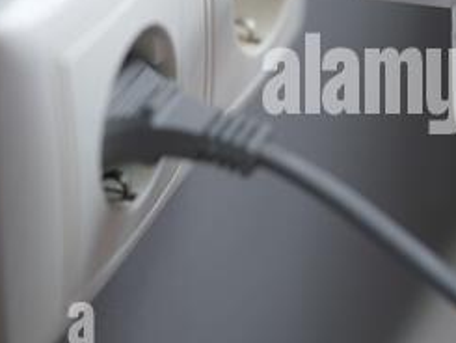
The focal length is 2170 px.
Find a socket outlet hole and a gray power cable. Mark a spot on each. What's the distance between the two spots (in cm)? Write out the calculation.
Socket outlet hole: at (140, 174), depth: about 46.3 cm
Gray power cable: at (250, 146), depth: about 43.2 cm
Offset in the image plane: about 2.6 cm
Depth offset = 46.3 - 43.2 = 3.1 cm
Straight-line distance = sqrt(offset in the image plane^2 + depth offset^2) = sqrt(2.6^2 + 3.1^2) = 4.0 cm
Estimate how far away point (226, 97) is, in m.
0.50
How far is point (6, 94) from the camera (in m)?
0.41
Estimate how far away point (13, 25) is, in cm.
40.9
